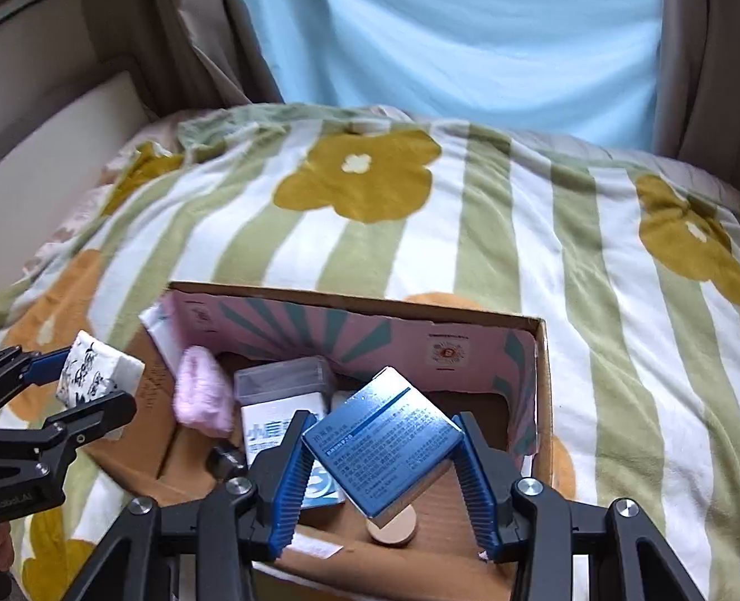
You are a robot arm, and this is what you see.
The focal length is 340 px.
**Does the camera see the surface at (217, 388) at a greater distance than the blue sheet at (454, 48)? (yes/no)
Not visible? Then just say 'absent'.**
No.

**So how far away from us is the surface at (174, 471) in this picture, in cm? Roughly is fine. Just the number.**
25

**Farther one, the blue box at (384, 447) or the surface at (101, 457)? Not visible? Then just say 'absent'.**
surface at (101, 457)

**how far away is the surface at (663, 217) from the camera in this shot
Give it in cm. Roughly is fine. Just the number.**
38

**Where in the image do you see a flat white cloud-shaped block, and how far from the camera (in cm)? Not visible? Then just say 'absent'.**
absent

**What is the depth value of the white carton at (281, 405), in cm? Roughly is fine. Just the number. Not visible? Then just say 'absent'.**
25

